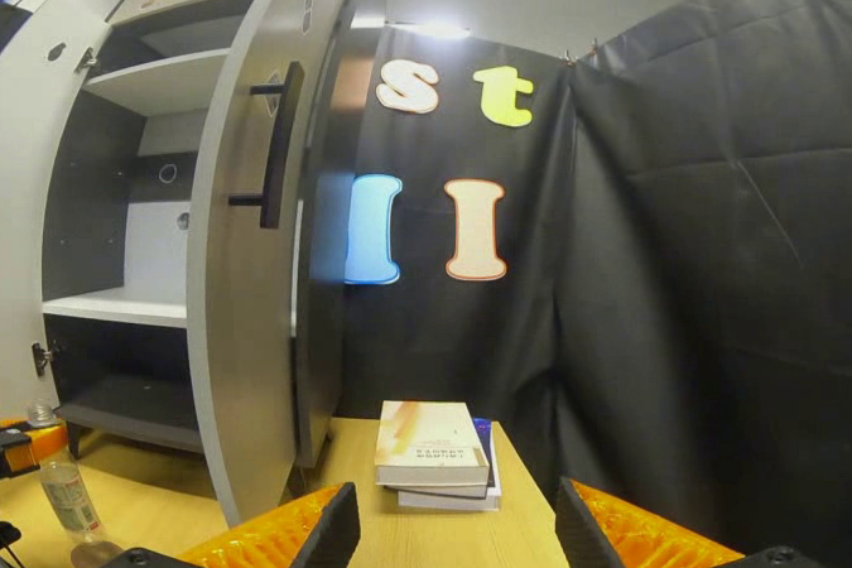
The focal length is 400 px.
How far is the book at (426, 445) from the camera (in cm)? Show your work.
Physical size ~ 18.2 cm
Edges: (378, 440), (483, 451)
Size in the image = sqrt((483 - 378)**2 + (451 - 440)**2) = 106 px
Distance from the camera = focal length * physical size / size in the image = 400 * 18.2 / 106 = 68.7 cm
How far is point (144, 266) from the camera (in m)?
0.696
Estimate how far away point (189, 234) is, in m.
0.215
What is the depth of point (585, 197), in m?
1.060
